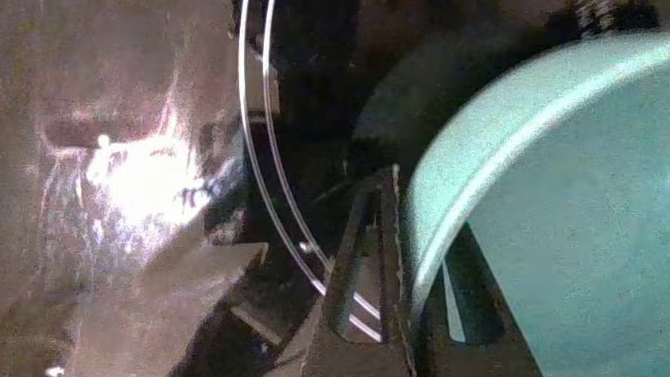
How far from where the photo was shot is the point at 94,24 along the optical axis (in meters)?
0.12

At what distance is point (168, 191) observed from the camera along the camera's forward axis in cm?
13.1

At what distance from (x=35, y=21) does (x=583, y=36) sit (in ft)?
0.43

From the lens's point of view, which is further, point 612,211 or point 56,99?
point 612,211

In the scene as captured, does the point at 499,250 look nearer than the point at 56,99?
No

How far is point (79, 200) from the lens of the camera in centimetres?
12.9

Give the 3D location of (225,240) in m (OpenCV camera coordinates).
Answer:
(-0.029, 0.014, 0.137)

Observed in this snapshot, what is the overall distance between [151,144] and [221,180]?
1.9cm

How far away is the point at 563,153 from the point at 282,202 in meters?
0.08

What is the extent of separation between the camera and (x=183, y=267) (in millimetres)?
138

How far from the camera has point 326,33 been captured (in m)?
0.12

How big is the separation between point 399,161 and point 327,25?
38mm

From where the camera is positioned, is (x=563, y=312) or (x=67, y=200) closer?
(x=67, y=200)

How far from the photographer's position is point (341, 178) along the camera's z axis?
0.442 feet

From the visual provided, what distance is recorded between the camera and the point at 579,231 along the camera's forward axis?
151 mm

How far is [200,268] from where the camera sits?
13.9 centimetres

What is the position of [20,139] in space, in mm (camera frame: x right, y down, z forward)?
(-74, -11, 123)

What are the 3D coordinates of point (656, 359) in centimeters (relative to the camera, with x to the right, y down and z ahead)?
(10.3, 5.5, 15.9)

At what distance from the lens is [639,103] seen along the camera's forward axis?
0.438 feet

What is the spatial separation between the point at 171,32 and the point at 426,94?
0.204 feet

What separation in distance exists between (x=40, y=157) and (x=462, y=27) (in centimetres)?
10.6
